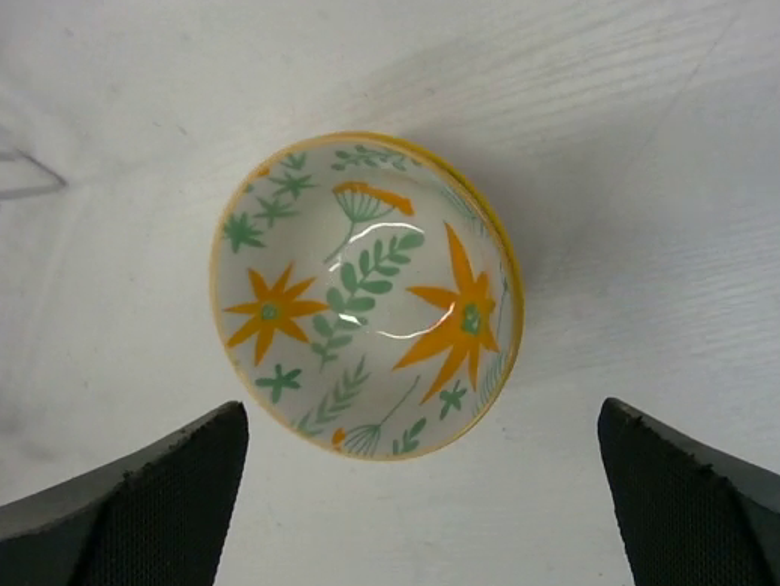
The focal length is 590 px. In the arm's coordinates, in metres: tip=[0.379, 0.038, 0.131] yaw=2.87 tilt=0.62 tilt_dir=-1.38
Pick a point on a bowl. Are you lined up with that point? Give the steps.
Bowl: pixel (368, 293)
Where the gripper would land if it went straight down: (486, 317)
Offset right in the image ≈ -0.057 m
Offset up in the image ≈ -0.002 m
Image right, in the arm's axes = (cos(yaw), sin(yaw)) = (cos(2.87), sin(2.87)) = (-0.963, 0.268)
Image up, in the arm's axes = (-sin(yaw), cos(yaw)) = (-0.268, -0.963)
Move = offset right × image right + offset up × image up = -0.057 × (-0.963, 0.268) + (-0.002) × (-0.268, -0.963) = (0.055, -0.013) m
New position = tip + move = (0.379, 0.038) + (0.055, -0.013) = (0.434, 0.025) m
Length of the move = √(0.055² + (-0.013)²) = 0.057 m
Lined up (within 0.02 m)? 0.057 ≥ 0.02, so no
